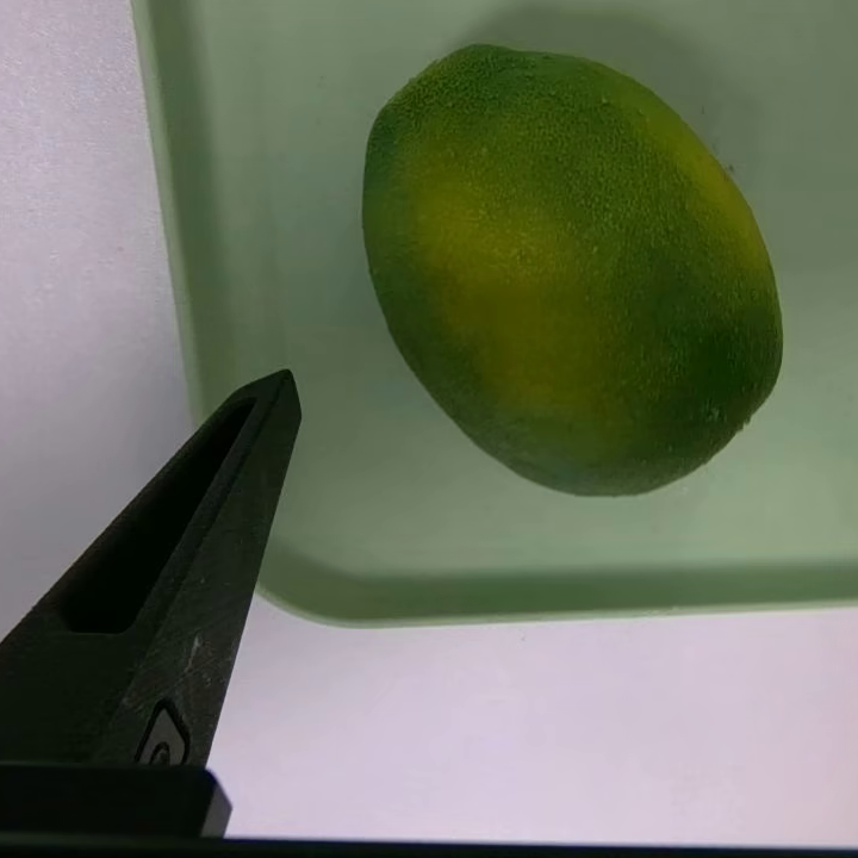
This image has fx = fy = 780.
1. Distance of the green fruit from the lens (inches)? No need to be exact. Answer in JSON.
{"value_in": 5}
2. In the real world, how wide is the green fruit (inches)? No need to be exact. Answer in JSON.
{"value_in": 3}
